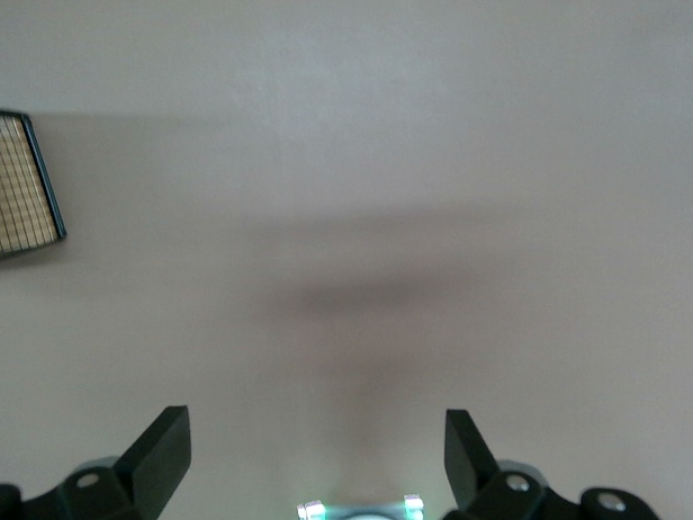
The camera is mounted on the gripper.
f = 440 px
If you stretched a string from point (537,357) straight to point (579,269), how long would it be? roughly 135mm
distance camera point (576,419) Maybe 631mm.
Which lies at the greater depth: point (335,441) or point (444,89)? Point (335,441).
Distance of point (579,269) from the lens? I'd say 572mm.
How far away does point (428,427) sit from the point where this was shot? Estimated at 634mm.
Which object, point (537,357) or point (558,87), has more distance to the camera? I think point (537,357).
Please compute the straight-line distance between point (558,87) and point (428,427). Around 485mm.
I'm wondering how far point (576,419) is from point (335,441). I get 356mm.
